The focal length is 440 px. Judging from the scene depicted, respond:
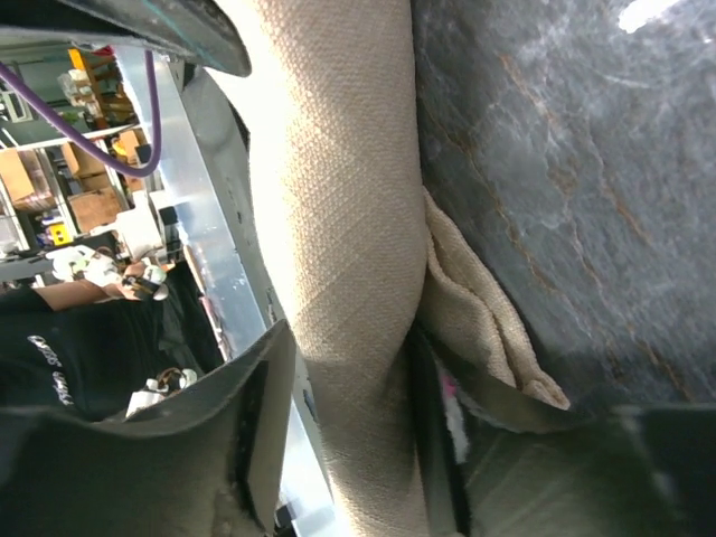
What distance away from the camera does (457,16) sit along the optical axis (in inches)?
3.58

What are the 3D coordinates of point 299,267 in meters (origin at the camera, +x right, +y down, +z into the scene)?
(-0.014, 0.000, 0.108)

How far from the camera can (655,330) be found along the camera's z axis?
3.01 inches

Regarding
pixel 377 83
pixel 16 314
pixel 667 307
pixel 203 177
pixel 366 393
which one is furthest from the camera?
pixel 16 314

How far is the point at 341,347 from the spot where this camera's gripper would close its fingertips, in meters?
0.037

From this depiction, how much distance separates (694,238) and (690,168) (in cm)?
1.1

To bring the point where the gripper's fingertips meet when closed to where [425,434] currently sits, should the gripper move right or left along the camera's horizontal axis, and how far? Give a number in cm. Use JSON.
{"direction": "right", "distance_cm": 2.0}

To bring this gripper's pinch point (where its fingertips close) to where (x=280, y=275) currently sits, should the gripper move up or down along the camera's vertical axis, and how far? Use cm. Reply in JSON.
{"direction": "up", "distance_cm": 1.9}

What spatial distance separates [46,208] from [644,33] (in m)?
3.702

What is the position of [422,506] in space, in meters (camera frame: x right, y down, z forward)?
(0.020, 0.070, 0.128)

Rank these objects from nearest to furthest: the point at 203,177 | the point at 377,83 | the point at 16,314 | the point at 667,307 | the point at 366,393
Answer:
the point at 667,307 → the point at 377,83 → the point at 366,393 → the point at 203,177 → the point at 16,314

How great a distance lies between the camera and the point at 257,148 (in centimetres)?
10.6

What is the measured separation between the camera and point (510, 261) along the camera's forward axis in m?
0.101

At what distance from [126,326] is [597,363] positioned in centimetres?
101.5

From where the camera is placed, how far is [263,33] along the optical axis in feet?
0.297

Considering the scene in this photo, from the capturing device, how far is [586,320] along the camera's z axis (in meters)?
0.088

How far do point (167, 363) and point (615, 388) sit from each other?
3.335 feet

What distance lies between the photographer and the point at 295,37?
9.0cm

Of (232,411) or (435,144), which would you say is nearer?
(232,411)

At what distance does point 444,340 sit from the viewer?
0.121m

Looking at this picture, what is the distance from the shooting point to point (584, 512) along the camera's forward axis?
42 mm

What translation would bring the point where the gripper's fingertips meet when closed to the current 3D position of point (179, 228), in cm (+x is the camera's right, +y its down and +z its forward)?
(-29.1, -8.9, 57.7)

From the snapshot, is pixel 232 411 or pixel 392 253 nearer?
pixel 232 411

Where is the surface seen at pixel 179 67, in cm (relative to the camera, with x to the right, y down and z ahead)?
(-13.2, -15.1, 32.4)

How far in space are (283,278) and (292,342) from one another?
0.034 metres

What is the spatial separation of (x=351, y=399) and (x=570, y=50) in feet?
0.301

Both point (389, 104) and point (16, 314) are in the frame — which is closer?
point (389, 104)
